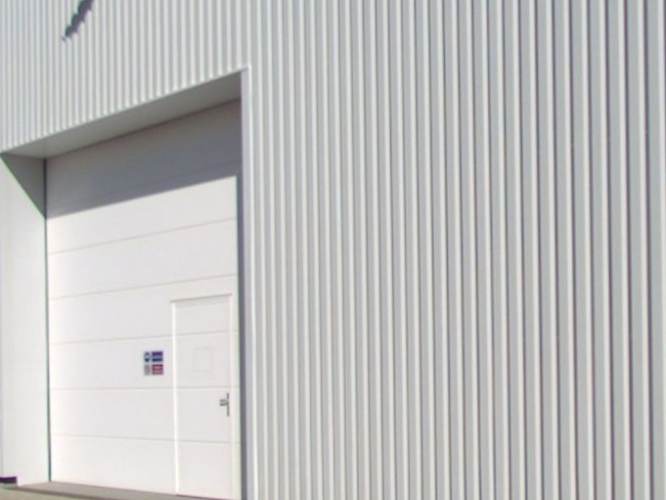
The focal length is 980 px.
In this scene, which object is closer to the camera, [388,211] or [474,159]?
[474,159]

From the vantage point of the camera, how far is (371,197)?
862 centimetres

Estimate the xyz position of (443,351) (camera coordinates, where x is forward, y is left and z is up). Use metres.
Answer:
(7.95, -0.91, -0.81)

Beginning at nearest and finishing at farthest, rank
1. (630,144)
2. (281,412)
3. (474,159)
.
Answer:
1. (630,144)
2. (474,159)
3. (281,412)

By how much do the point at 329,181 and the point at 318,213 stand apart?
0.32 m

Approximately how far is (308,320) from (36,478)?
6144 millimetres

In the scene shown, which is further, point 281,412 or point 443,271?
point 281,412

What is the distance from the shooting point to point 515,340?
24.4 ft

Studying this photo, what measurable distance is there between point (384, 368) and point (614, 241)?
2.37 metres

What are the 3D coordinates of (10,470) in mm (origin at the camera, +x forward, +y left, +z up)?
(13017, 4306, -2864)

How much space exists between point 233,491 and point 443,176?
4526 mm

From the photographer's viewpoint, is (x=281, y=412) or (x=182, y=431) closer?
(x=281, y=412)

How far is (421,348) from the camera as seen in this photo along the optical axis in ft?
26.7

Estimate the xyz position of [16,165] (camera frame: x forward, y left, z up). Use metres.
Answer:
(13.66, 4.27, 1.06)

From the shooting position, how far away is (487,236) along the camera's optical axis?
25.4ft

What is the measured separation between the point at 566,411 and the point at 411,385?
153 centimetres

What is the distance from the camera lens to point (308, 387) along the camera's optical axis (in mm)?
9020

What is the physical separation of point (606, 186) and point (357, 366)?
2.77 m

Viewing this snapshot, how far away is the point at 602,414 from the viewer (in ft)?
22.5

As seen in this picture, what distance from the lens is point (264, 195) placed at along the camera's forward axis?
966 cm

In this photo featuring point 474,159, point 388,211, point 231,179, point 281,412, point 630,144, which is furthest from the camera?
point 231,179

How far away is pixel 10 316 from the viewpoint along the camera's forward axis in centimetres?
1332

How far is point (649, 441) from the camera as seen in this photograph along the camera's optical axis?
659 centimetres
